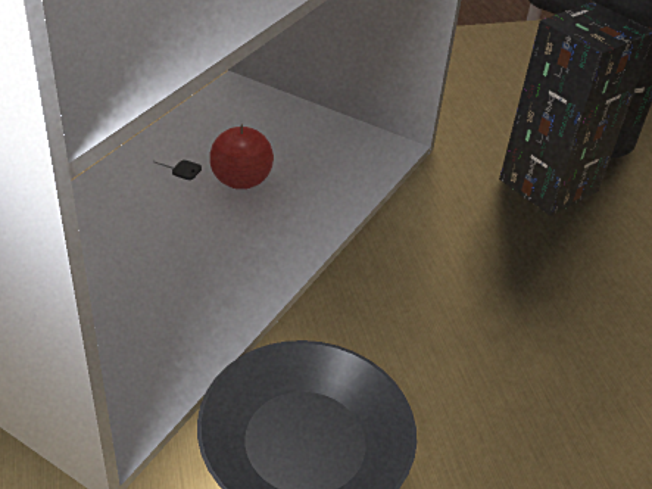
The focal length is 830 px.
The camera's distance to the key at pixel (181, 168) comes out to 829 mm.
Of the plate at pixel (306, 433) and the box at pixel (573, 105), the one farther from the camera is the box.
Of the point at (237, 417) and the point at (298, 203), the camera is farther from the point at (298, 203).
